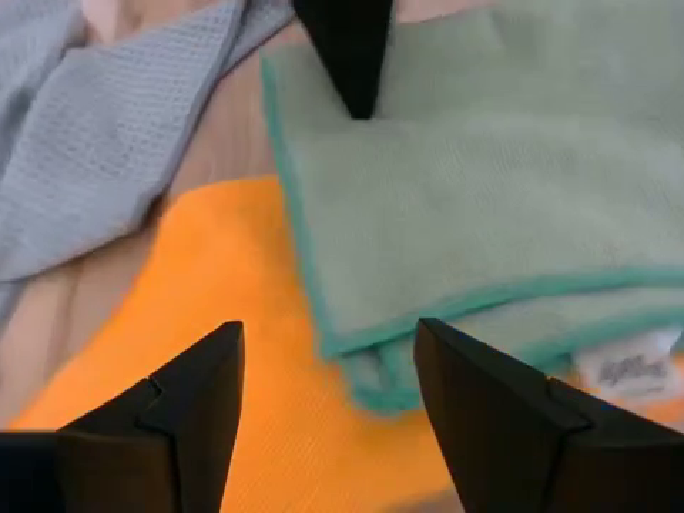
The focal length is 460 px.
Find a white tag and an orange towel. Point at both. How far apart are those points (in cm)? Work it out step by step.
White tag: at (626, 368), depth ≈ 16.7 cm
Orange towel: at (328, 458), depth ≈ 16.7 cm
Offset across the image ≈ 11.4 cm
Depth offset = 16.7 − 16.7 = 0.0 cm
Straight-line distance = √(offset across the image² + depth offset²) = √(11.4² + 0.0²) = 11.4 cm
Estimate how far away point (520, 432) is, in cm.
6.6
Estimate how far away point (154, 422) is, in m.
0.06
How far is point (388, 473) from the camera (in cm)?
16.3
